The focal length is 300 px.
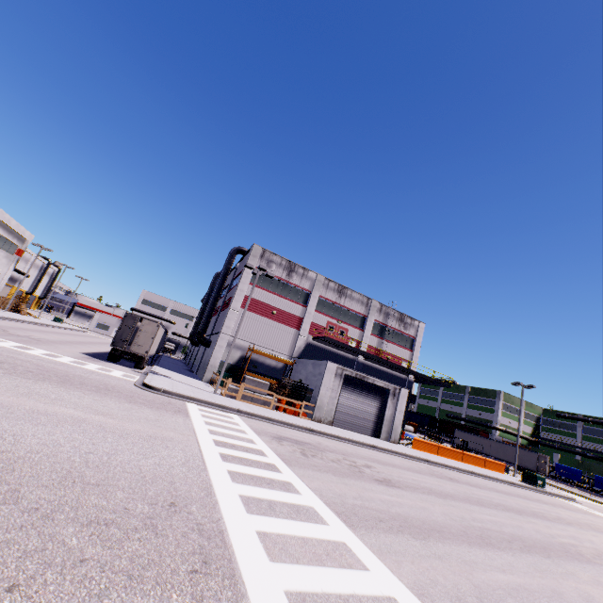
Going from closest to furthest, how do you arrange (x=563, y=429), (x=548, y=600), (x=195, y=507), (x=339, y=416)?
(x=195, y=507) → (x=548, y=600) → (x=339, y=416) → (x=563, y=429)

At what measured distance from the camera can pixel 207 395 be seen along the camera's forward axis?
19.5 meters

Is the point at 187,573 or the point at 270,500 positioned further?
the point at 270,500

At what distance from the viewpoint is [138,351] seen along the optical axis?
76.7ft

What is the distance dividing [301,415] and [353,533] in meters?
17.9

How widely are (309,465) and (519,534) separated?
7579 mm

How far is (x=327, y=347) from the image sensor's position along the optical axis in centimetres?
3444

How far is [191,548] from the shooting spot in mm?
4180

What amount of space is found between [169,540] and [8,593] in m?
1.80

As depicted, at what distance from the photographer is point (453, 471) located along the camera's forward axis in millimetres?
22500

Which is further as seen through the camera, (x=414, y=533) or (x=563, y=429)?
(x=563, y=429)

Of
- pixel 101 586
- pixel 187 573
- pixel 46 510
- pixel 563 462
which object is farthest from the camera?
pixel 563 462

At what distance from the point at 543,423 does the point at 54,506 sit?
9796cm

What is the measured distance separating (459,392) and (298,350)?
6534cm

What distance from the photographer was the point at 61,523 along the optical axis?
3.87 metres

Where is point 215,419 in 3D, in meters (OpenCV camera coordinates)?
(-3.92, 5.38, 13.72)

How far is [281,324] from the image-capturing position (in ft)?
107

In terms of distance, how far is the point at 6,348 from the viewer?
15.2 m

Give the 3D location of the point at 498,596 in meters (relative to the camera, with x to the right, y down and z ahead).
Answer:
(3.64, 5.45, 5.56)

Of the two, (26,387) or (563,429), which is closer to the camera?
(26,387)

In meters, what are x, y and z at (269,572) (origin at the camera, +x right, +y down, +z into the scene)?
(-0.44, 3.78, 4.20)

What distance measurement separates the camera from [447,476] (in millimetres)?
18969

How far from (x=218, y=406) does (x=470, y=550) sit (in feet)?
43.0
